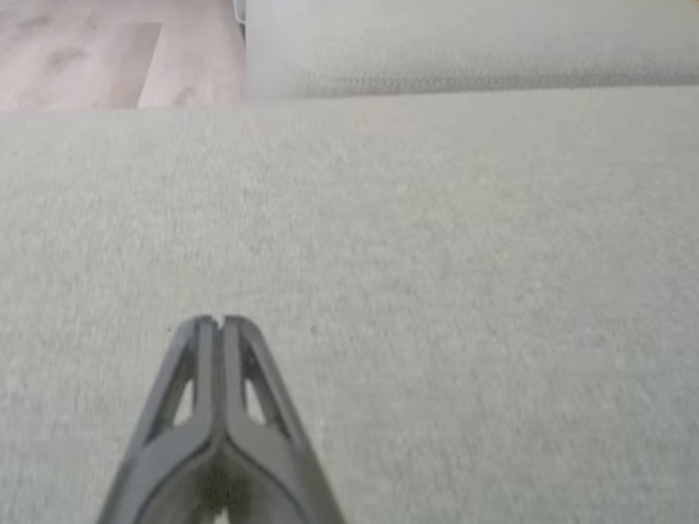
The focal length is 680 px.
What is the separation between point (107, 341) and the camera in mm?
213

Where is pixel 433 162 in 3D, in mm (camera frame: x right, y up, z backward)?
(38, 47, -340)

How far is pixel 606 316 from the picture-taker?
0.244 m

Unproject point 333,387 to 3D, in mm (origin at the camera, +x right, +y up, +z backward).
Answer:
(-5, -38, -205)

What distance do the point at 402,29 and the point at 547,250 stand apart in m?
0.487

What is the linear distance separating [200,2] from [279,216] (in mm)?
2557

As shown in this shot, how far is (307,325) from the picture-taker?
22.8cm

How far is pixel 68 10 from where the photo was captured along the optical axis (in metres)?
2.417

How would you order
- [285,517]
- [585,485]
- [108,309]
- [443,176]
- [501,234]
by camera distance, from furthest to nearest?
[443,176] > [501,234] > [108,309] > [585,485] > [285,517]

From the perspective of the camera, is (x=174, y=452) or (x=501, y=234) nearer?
(x=174, y=452)

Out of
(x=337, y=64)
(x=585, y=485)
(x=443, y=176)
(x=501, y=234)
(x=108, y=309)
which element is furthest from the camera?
(x=337, y=64)

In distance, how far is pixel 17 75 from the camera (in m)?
1.733

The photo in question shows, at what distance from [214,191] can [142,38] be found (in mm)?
2022

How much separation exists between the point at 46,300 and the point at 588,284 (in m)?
0.193

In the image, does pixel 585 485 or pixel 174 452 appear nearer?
pixel 174 452

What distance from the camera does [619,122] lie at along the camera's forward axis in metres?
0.401

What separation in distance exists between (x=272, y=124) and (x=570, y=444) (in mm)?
253

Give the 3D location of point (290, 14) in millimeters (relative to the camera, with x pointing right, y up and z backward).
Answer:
(-74, 304, -842)

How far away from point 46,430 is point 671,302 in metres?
0.209

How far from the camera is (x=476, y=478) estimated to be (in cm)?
18.5

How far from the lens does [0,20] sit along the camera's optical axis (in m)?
2.276

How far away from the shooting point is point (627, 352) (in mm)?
230

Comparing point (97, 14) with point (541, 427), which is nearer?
point (541, 427)
